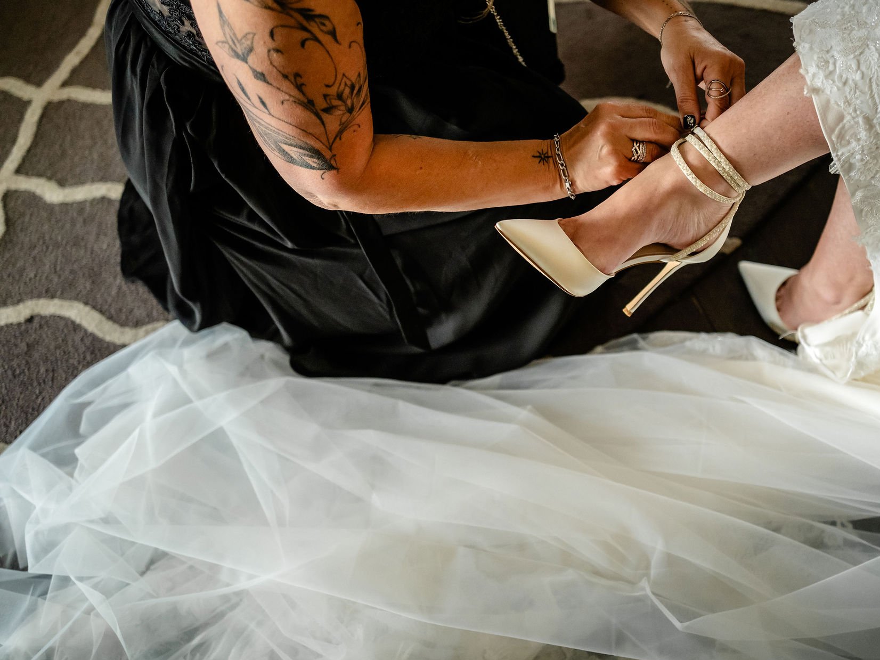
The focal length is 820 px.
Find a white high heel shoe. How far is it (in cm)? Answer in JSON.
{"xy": [588, 276], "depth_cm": 72.7}
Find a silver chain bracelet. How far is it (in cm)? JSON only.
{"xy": [562, 166], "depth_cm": 71.0}
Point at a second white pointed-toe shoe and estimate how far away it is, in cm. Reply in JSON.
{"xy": [767, 292], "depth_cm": 96.2}
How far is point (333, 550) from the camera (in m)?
0.671
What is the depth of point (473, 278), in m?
0.815
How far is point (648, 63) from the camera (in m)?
1.144
